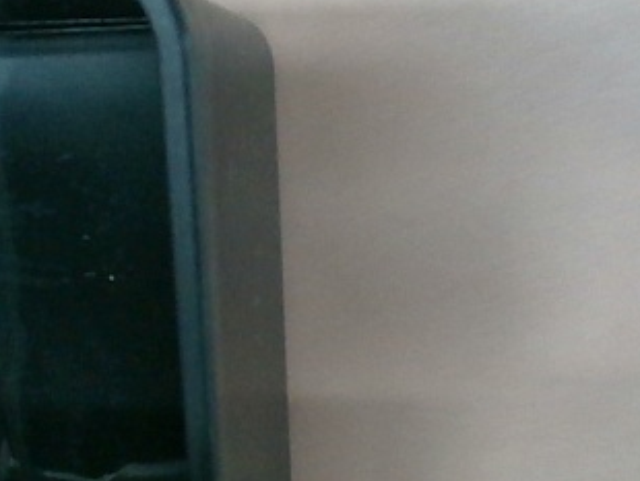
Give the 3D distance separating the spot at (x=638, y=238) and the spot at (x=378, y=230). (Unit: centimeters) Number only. 6.0
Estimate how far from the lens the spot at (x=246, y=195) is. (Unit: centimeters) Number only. 12.8
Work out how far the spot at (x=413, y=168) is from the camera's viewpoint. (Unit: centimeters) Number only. 18.8
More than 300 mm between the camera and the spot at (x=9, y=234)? No
